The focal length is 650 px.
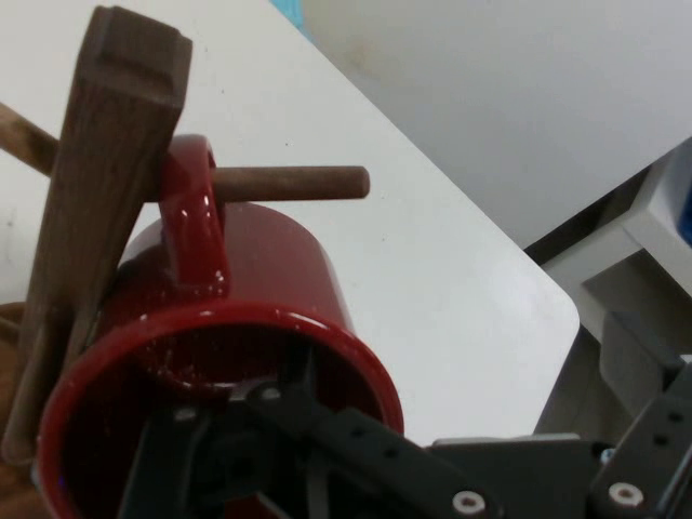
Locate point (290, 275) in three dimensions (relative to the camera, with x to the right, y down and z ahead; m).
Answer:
(-0.016, 0.005, 0.186)

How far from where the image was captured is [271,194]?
175 millimetres

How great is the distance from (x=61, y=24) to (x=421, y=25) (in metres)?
0.584

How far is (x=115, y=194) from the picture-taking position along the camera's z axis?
161 mm

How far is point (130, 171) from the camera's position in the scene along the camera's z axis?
154 millimetres

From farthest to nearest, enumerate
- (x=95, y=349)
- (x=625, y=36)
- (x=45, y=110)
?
(x=625, y=36) → (x=45, y=110) → (x=95, y=349)

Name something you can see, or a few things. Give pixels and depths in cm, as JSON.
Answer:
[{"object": "red mug", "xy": [270, 280], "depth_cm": 17.7}]

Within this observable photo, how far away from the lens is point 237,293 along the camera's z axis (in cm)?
16.6

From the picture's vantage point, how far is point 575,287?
117.5cm

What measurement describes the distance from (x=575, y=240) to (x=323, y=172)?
4.342 ft

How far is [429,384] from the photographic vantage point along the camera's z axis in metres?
0.523

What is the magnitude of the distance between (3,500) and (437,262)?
0.381 metres

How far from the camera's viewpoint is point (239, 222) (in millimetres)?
210

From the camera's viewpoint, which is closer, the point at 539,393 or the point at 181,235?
the point at 181,235

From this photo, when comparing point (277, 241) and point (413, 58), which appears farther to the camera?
point (413, 58)

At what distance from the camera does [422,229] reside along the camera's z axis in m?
0.600

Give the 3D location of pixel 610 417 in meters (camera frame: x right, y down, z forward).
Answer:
(0.566, 0.342, 1.416)

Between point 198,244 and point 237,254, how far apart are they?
0.023 m
